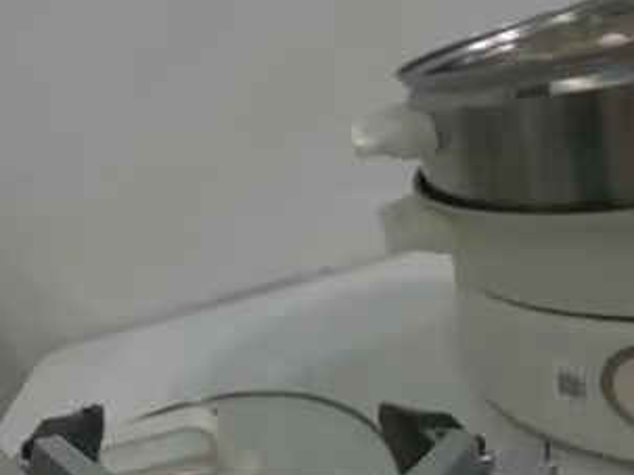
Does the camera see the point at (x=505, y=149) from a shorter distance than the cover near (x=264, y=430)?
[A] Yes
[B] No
[A]

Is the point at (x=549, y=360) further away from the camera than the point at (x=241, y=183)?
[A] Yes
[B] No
[B]

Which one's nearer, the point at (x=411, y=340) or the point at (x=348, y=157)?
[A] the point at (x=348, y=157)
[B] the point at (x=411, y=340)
[B]

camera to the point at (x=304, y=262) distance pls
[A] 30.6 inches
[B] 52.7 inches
[A]

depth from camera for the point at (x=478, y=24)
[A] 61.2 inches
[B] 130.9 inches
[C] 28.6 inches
[C]

